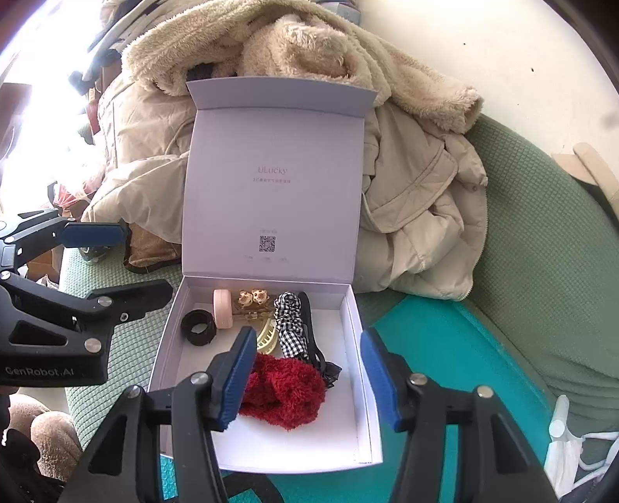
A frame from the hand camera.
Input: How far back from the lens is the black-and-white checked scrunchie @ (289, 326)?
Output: 10.3 inches
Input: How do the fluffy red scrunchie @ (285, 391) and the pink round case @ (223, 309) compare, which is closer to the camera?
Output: the fluffy red scrunchie
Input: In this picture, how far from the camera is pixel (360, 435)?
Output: 7.7 inches
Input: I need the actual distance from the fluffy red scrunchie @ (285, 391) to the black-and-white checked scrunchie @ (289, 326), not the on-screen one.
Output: 3.3 inches
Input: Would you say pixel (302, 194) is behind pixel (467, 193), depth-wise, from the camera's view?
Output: nope
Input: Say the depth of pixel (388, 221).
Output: 13.4 inches
